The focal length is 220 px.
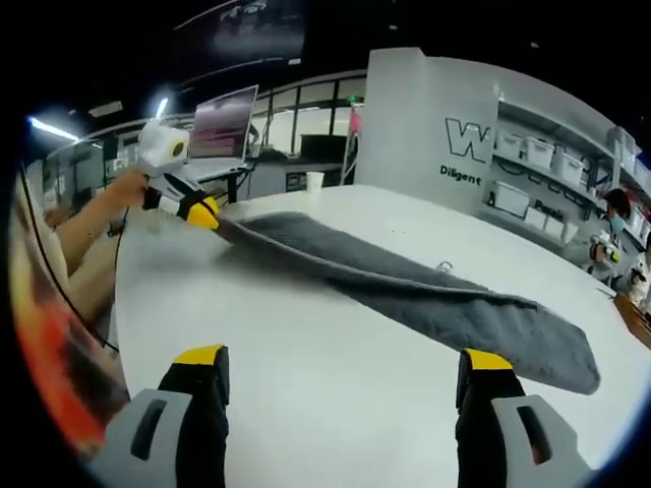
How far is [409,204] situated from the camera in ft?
2.855

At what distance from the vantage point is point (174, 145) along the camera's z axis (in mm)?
212

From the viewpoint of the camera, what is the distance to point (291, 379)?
0.566 ft

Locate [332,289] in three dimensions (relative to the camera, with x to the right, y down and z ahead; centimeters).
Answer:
(-0.4, 5.2, 30.6)

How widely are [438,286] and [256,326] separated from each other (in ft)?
0.890

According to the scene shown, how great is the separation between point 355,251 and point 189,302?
299 mm

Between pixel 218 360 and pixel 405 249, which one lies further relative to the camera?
pixel 405 249

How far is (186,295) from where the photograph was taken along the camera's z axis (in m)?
0.248

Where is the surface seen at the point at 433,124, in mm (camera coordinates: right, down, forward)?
(1214, -1586, 2109)

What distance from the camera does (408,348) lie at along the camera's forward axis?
0.218 metres

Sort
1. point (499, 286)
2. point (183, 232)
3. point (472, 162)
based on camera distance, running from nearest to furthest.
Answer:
point (499, 286) → point (183, 232) → point (472, 162)

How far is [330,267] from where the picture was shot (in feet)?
1.012

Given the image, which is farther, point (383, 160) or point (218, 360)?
point (383, 160)

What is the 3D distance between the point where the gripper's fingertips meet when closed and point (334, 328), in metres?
0.116

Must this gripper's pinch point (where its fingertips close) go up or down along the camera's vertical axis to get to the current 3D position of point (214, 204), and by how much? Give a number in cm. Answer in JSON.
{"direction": "up", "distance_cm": 12.9}

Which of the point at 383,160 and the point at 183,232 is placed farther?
the point at 383,160

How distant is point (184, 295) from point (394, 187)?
110.22 inches

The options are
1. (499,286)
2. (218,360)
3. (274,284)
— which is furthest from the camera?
(499,286)

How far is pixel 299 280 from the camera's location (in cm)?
31.8

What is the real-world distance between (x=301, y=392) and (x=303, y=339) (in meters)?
0.067

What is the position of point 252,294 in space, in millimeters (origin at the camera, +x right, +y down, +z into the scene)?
(-112, 56, 276)

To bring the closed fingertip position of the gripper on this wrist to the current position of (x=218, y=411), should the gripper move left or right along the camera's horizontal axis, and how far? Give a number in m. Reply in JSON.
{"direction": "left", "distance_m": 0.056}

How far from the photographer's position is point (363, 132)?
2575 millimetres

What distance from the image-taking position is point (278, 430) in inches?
4.90

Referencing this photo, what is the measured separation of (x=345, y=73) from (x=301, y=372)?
4.213m

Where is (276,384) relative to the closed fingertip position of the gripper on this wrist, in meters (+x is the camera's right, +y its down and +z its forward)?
(-0.065, 0.065, 0.037)

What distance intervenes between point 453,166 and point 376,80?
154.5 centimetres
